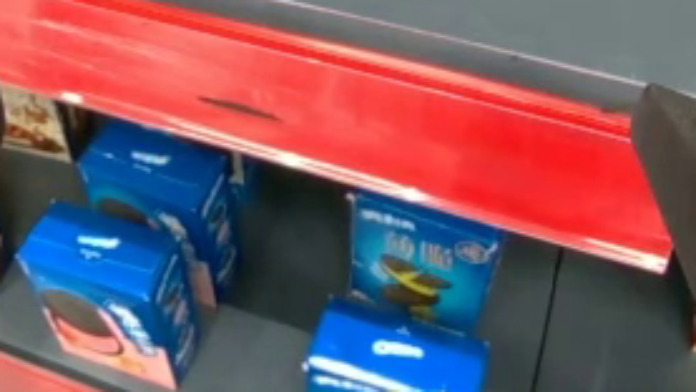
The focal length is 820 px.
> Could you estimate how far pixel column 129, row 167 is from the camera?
54.1 cm
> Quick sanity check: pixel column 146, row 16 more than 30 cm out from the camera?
no
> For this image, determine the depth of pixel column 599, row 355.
62.8 cm
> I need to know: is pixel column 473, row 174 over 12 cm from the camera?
yes
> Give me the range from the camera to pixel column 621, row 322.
64.1 cm
